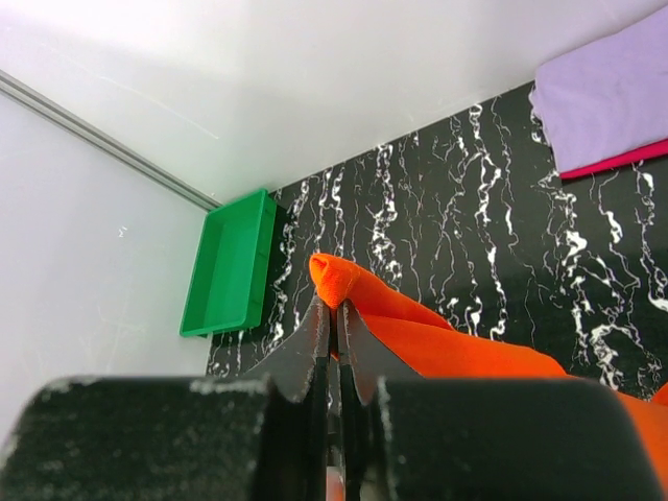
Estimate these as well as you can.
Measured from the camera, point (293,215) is 105 cm away.
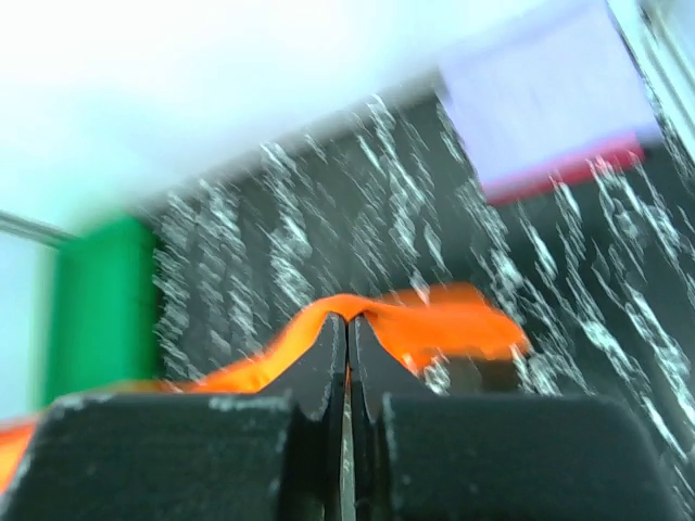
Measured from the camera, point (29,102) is 61 cm away.
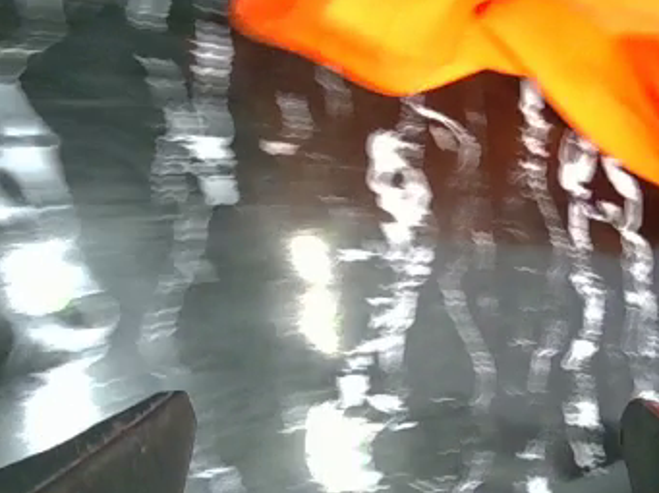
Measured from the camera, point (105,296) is 28 cm away.
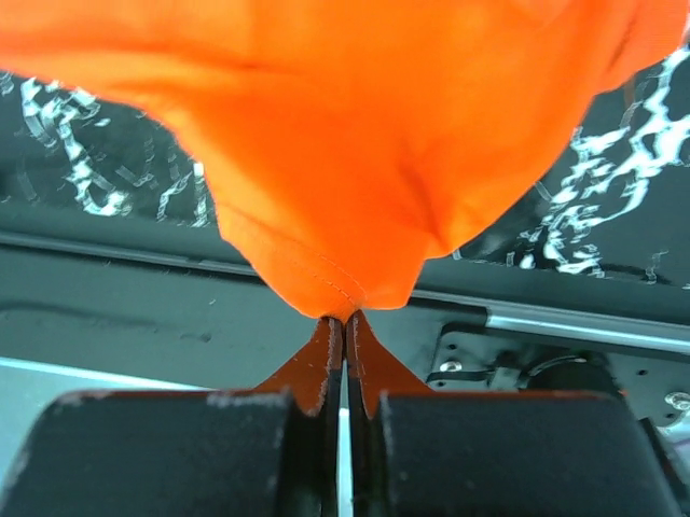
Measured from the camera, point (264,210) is 21 cm away.
